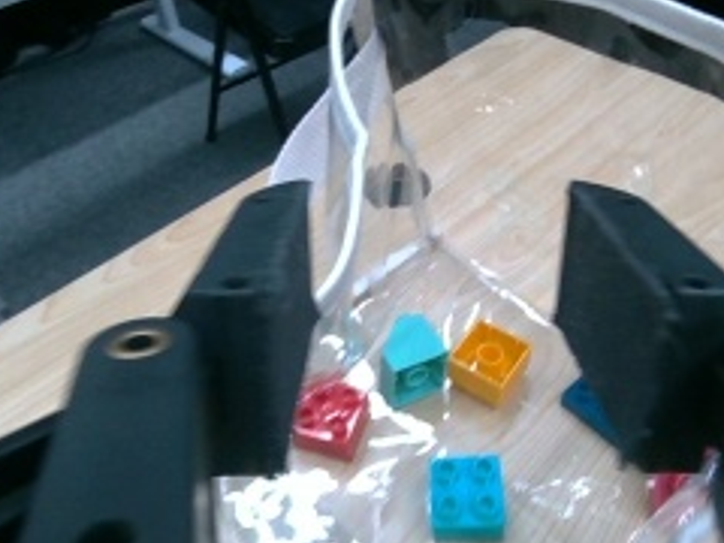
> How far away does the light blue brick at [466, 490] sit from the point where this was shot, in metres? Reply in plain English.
Along the camera's viewing axis, the light blue brick at [466, 490] is 0.282 m out.
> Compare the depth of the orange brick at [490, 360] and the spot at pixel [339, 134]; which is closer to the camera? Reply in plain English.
For the orange brick at [490, 360] versus the spot at pixel [339, 134], closer to the camera is the spot at pixel [339, 134].
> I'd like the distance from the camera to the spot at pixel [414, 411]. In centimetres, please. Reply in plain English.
The range from the camera to the spot at pixel [414, 411] is 33.4 cm.
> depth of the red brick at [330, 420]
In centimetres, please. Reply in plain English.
From the lens, the red brick at [330, 420] is about 31.3 cm away.
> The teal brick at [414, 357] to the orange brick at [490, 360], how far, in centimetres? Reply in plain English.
Taking depth into account, the teal brick at [414, 357] and the orange brick at [490, 360] are 4.4 cm apart.
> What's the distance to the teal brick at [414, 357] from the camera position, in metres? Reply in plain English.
In camera coordinates, the teal brick at [414, 357] has a depth of 0.319 m.
